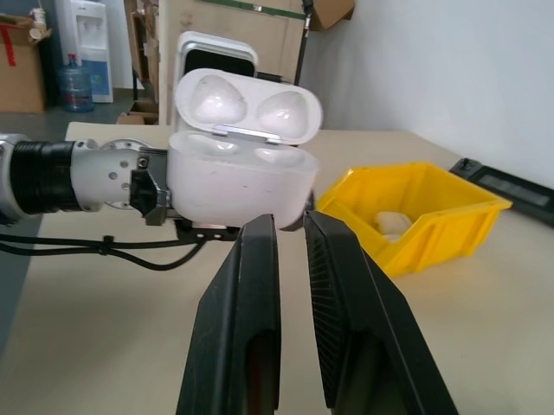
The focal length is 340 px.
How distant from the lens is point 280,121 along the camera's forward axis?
13.1 centimetres

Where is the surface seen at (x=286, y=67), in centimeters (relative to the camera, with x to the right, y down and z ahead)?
(5.0, -46.3, 113.1)

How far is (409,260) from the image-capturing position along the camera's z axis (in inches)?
13.46

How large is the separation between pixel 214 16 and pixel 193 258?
88.7cm

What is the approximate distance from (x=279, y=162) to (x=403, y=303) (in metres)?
0.077

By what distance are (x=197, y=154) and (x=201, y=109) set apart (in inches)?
0.65

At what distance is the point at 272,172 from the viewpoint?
0.125m

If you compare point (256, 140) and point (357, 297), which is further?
point (256, 140)

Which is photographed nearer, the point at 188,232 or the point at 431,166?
the point at 188,232

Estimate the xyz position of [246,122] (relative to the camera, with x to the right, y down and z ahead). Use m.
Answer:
(-0.010, -0.032, 0.127)

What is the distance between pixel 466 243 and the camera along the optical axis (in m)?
0.386

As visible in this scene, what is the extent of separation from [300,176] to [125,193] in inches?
6.64

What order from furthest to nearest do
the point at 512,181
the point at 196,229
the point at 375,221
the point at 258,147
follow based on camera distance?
1. the point at 512,181
2. the point at 375,221
3. the point at 196,229
4. the point at 258,147

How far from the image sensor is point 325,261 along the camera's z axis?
0.071 metres

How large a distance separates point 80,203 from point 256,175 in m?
0.187

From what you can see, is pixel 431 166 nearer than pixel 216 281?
No

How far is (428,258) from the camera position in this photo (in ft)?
1.179

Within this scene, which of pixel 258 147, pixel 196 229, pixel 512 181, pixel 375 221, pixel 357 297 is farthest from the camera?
pixel 512 181

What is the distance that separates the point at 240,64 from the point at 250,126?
0.089 meters

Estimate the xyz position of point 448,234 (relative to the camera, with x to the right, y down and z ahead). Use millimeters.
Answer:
(181, 28, 349)

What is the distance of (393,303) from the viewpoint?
2.49 inches

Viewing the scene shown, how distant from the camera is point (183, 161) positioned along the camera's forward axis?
0.121 metres

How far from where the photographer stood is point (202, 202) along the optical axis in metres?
0.130
